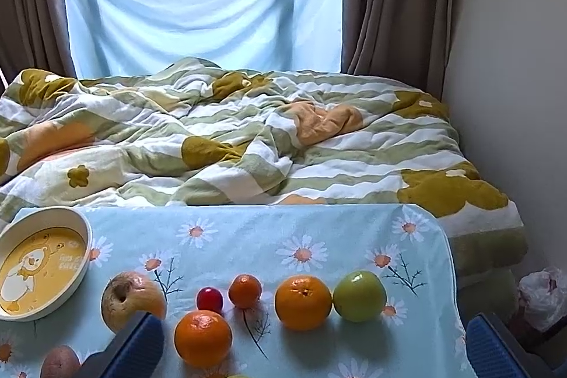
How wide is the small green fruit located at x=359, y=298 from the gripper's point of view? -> Roughly 5.3 centimetres.
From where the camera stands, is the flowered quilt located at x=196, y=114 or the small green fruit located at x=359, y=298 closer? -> The small green fruit is closer.
